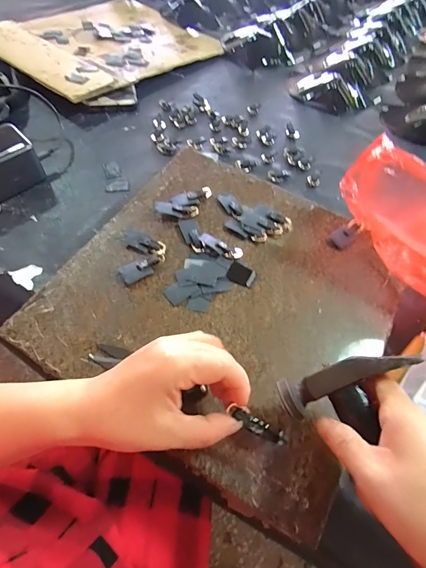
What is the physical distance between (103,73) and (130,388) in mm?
481

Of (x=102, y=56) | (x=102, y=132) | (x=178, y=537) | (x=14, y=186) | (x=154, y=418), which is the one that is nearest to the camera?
(x=154, y=418)

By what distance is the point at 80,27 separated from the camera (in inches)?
24.21

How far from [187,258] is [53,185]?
204 mm

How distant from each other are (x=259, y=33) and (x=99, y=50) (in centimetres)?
27.6

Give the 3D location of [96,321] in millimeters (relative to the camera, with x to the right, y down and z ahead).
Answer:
(-103, 33, 308)

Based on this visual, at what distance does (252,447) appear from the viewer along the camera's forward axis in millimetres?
263

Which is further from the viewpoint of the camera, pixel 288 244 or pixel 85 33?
pixel 85 33

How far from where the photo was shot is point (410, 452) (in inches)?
7.03

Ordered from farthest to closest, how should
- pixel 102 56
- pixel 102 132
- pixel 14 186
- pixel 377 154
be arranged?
pixel 102 56 > pixel 102 132 > pixel 14 186 > pixel 377 154

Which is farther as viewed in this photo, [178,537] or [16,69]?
[16,69]

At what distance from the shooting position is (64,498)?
1.045ft

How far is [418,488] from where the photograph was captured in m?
0.17

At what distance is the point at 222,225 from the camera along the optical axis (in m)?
0.37

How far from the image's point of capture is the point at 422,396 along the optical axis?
249 millimetres

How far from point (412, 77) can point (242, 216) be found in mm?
487

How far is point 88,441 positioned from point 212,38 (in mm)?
727

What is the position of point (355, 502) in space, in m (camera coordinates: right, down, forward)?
(0.106, 0.162, 0.261)

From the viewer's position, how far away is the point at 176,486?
1.078 feet

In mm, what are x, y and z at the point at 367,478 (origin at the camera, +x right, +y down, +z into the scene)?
(81, 102, 183)

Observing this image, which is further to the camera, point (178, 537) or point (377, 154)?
point (178, 537)

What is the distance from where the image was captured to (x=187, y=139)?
1.537 ft

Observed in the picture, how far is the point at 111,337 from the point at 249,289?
132 mm
